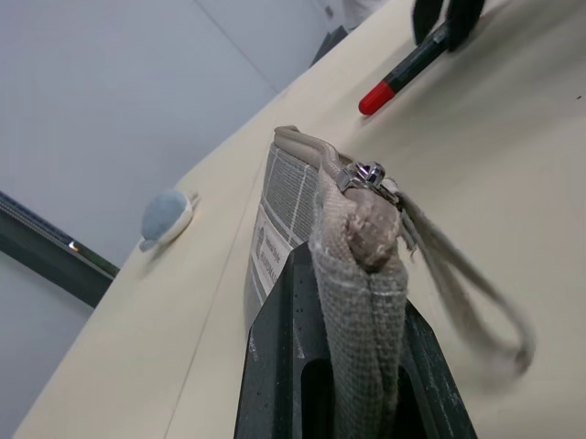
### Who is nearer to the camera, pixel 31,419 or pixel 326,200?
Pixel 326,200 is closer to the camera.

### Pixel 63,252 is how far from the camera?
That's 85.4 centimetres.

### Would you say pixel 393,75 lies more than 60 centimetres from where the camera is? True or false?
false

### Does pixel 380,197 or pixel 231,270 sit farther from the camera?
Pixel 231,270, I'd say.

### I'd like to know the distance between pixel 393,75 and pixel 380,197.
approx 30.9 centimetres

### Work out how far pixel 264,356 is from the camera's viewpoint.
Estimated at 6.4 centimetres.

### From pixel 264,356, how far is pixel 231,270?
Approximately 28.2 centimetres.

